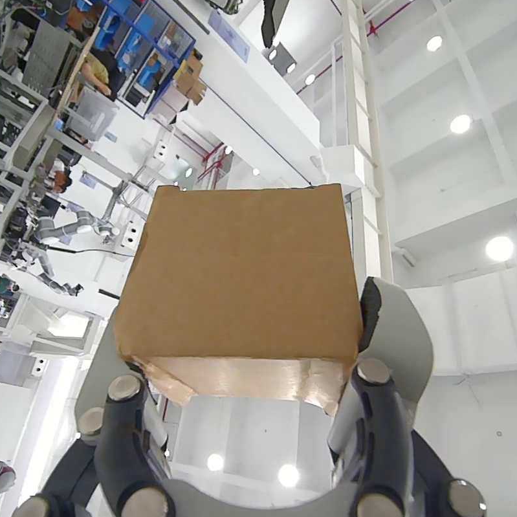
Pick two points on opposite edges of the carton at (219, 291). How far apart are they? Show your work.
Physical size ~ 8.0 cm
Endpoints: (125, 285), (359, 301)
Size in pixels = sqrt((359 - 125)**2 + (301 - 285)**2) = 235 px
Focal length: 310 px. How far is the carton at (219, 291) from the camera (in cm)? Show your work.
Distance from the camera = focal length * physical size / size in pixels = 310 * 8.0 / 235 = 10.6 cm
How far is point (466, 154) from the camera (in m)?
4.198
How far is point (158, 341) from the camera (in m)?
0.100
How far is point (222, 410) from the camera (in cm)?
521.4
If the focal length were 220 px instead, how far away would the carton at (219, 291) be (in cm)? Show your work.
Distance from the camera = focal length * physical size / size in pixels = 220 * 8.0 / 235 = 7.5 cm
